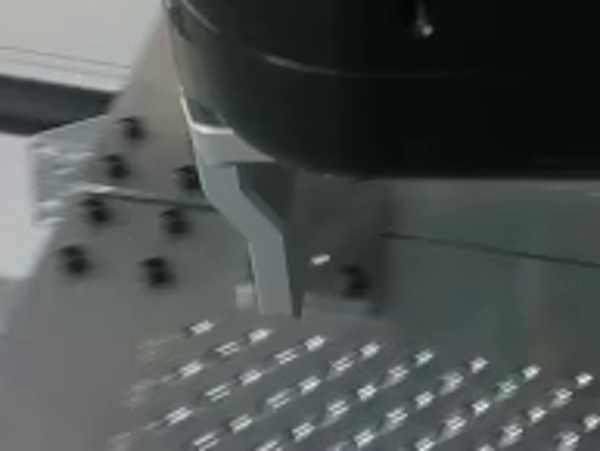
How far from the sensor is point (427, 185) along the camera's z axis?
42.1cm

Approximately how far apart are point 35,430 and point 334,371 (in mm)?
97

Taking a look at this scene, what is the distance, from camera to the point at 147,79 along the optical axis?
1.503ft

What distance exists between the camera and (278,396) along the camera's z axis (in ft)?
1.035

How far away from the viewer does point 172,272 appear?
359mm

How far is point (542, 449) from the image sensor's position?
0.308 metres

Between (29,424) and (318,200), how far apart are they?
15.2 centimetres

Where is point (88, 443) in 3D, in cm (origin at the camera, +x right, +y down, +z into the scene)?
(-6.4, 6.6, 29.5)

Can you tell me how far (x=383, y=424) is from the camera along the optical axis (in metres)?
0.311

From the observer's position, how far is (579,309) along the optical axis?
366 mm

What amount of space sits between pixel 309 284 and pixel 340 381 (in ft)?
0.143

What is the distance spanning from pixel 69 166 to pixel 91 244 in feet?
0.262

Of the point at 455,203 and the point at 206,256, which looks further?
the point at 455,203

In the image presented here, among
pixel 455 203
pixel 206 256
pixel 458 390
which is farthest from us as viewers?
pixel 455 203

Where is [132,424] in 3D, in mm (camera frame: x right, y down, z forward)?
(-52, 62, 302)

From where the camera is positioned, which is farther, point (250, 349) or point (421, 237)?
point (421, 237)

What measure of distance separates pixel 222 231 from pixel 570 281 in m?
0.143

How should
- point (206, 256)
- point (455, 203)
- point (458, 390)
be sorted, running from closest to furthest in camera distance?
point (458, 390) < point (206, 256) < point (455, 203)

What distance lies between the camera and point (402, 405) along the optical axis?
1.044ft

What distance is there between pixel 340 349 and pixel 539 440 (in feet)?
0.249

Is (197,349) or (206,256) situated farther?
(206,256)

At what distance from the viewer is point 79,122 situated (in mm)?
450

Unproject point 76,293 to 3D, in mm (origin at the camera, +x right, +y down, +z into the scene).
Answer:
(-79, 24, 345)
